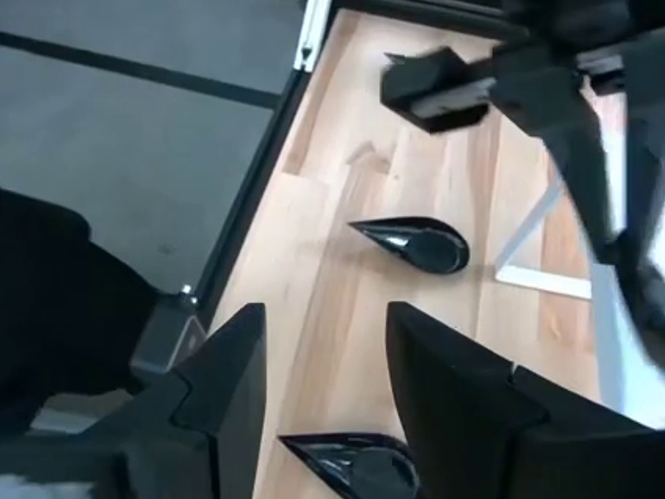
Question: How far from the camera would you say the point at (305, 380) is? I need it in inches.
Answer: I'd say 13.7 in.

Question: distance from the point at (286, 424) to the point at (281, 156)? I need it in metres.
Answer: I'd say 0.226 m.

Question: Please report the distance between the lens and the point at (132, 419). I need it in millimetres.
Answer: 59 mm.

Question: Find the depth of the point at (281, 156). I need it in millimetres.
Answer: The point at (281, 156) sits about 445 mm away.

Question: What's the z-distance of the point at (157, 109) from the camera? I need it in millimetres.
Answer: Somewhere near 1513 mm.

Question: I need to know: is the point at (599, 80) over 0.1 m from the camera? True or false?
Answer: True.

